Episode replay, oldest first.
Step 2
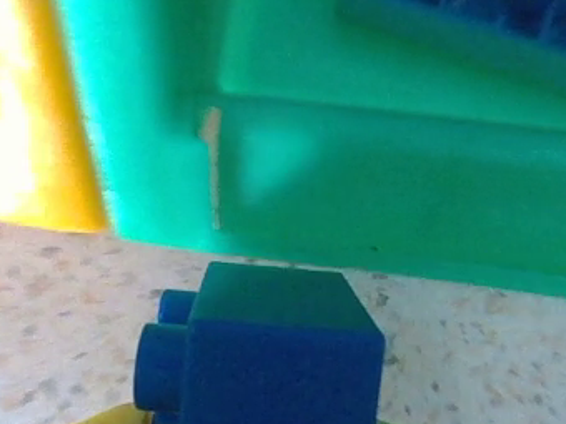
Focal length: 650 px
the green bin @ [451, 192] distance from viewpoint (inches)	3
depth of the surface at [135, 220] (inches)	3
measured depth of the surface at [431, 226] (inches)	3
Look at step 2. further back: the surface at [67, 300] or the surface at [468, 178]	surface at [67, 300]
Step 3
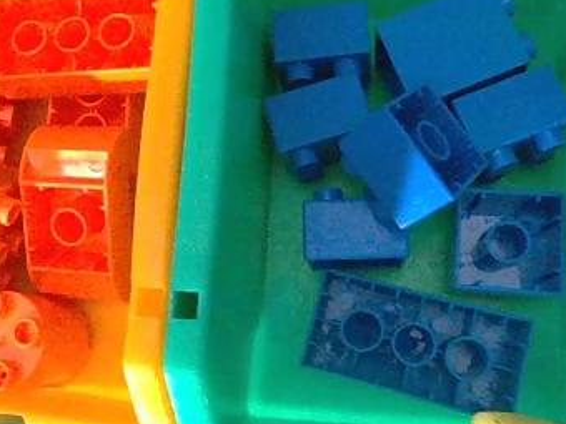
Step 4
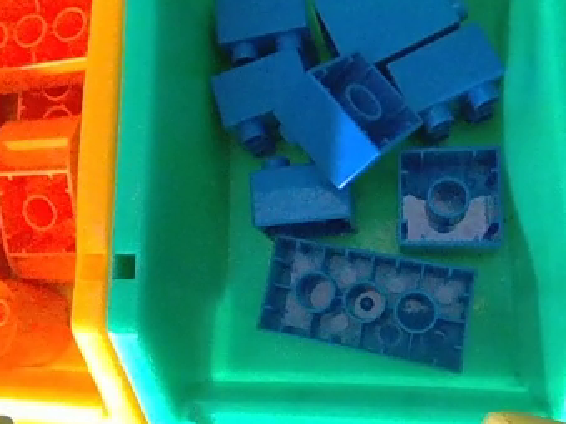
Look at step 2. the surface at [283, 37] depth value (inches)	5
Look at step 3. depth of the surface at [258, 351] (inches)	9
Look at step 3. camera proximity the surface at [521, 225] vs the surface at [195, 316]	surface at [195, 316]
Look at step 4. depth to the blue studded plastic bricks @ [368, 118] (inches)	8
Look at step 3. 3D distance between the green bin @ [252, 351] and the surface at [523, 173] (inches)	4
